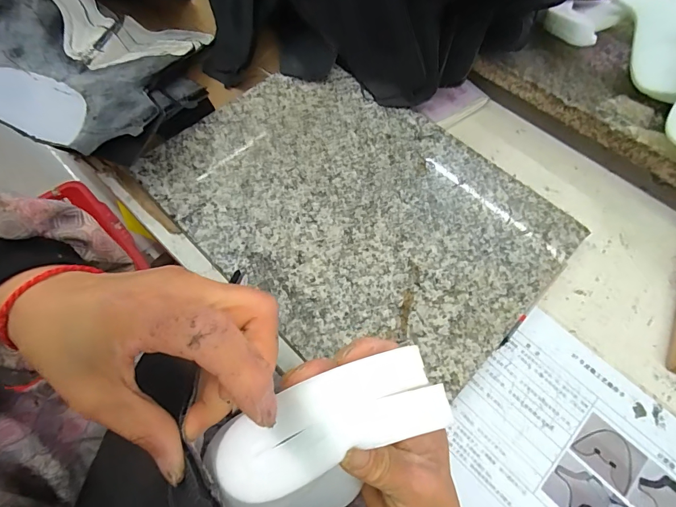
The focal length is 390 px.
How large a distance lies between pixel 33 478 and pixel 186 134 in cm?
34.1

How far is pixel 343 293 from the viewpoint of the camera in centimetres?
36.1

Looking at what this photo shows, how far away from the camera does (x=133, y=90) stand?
40.8 centimetres

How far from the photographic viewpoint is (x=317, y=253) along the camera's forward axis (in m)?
0.378

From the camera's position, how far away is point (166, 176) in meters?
0.410

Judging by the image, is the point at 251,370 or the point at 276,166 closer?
the point at 251,370

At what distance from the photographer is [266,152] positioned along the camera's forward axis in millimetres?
431

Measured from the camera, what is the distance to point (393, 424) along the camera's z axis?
188 mm

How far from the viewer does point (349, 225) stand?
0.393 meters

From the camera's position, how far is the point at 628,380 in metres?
0.360

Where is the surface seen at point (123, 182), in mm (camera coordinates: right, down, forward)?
(-244, -80, 432)

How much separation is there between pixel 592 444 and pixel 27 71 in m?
0.697

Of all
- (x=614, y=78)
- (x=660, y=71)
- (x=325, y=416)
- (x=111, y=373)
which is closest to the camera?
(x=111, y=373)

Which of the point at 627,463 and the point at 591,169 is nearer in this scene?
the point at 627,463

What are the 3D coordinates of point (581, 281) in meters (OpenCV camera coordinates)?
(0.249, 0.028, 0.401)

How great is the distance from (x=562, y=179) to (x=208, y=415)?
45.4 cm

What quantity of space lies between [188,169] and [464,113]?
0.340 meters

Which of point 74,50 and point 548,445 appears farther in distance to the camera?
point 74,50

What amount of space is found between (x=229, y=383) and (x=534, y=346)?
1.081ft

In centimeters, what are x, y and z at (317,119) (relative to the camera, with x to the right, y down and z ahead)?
(-2.4, -15.8, 45.5)

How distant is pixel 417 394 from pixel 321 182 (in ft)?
0.886

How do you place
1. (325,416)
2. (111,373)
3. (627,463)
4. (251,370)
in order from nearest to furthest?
(251,370)
(111,373)
(325,416)
(627,463)

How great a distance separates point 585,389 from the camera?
354 millimetres
